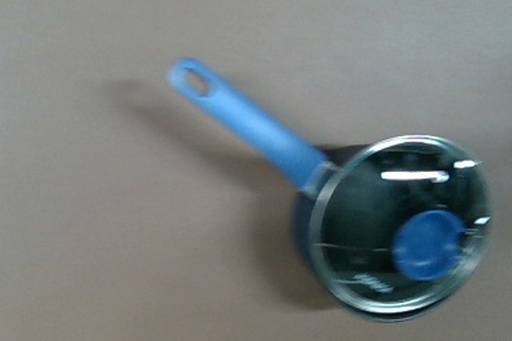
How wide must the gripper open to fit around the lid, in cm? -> 17.0
